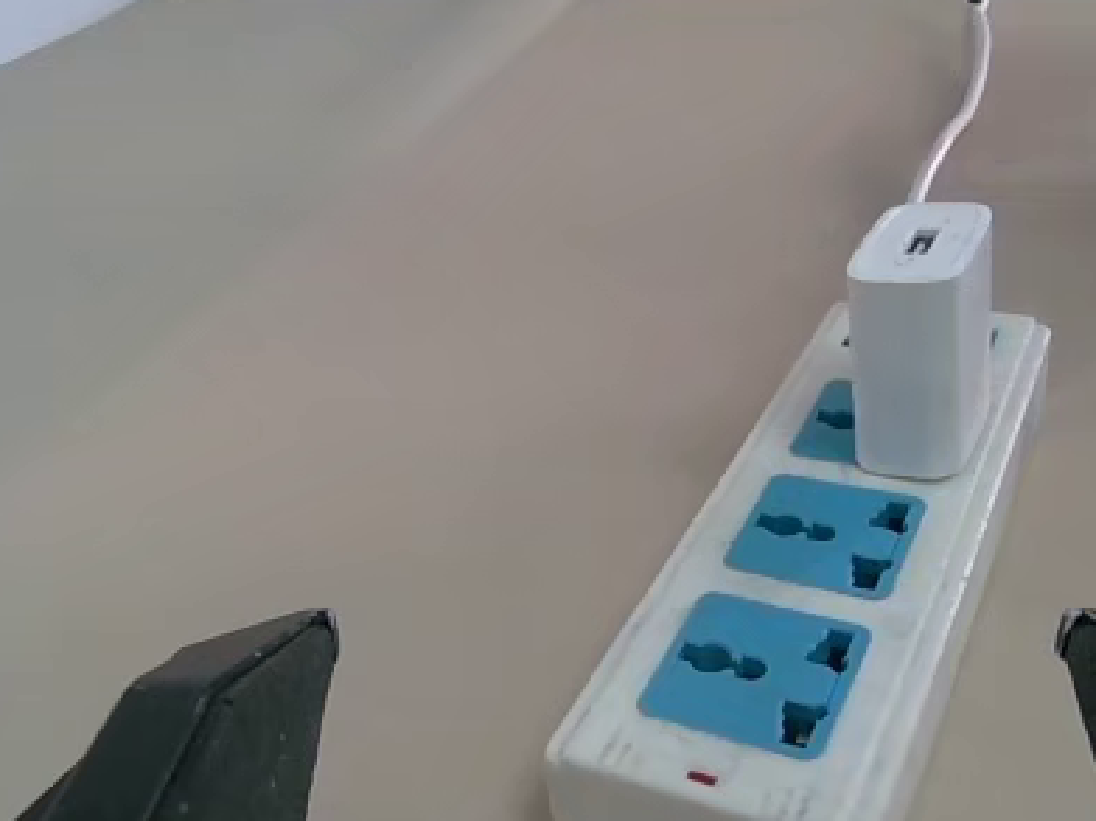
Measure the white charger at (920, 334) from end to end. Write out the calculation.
Real size ≈ 5.9 cm
Edges: (920, 203), (920, 477)
Size in pixels = 477 - 203 = 274 px
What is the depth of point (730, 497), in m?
0.25
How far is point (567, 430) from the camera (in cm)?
34.1
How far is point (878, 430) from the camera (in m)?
0.24
